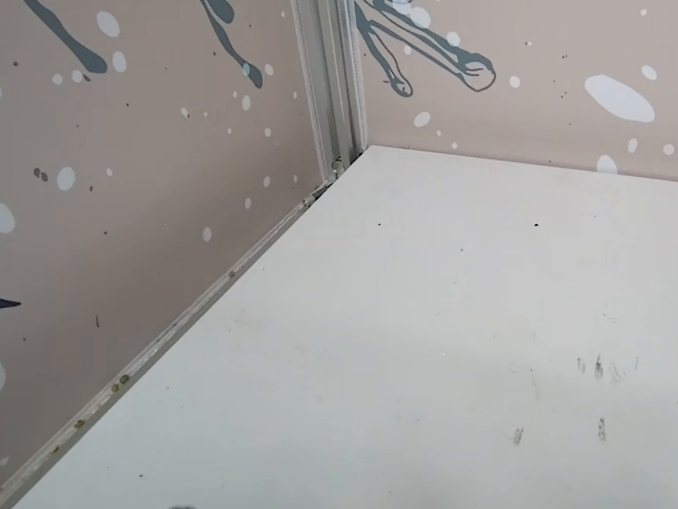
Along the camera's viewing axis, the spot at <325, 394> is 27.9 cm out.
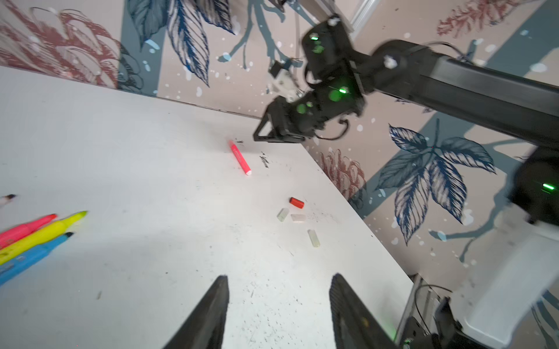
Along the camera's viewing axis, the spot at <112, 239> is 25.8 cm out.
